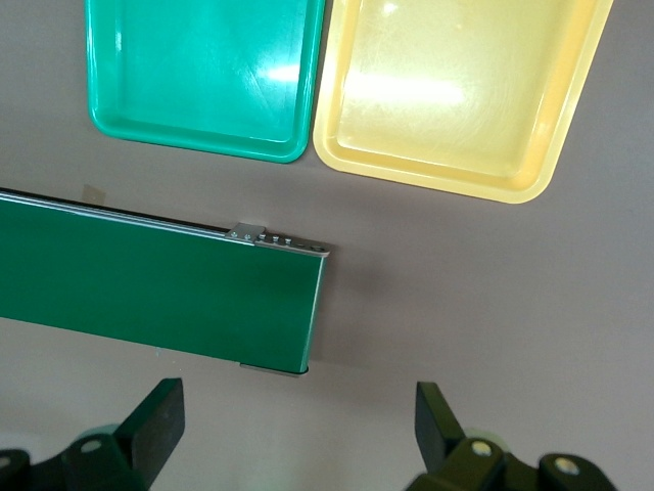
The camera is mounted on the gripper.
Which is closer to where the photo was taken from, the spot at (483, 474) or the spot at (334, 107)?
Answer:
The spot at (483, 474).
Which is closer to where the photo was taken from, the spot at (162, 48) or the spot at (445, 319)?
Answer:
The spot at (162, 48).
What distance is there between the spot at (162, 48) and the spot at (445, 319)? Round it.
Answer:
Around 19 in.
the camera and the spot at (162, 158) more than 50 in apart? (Y/N)
Answer:
N.
The spot at (162, 158) and the spot at (483, 474): distance? Round it.
Answer:
Around 19 in.
How far is the spot at (428, 263) from where the picture was taken? Round it.
Answer:
Around 19 in.
The spot at (20, 53) — depth? Round it.
Answer:
Around 18 in.
What is the true 3D distance from the spot at (334, 107) to the spot at (20, 53)? Round it.
Answer:
Around 15 in.
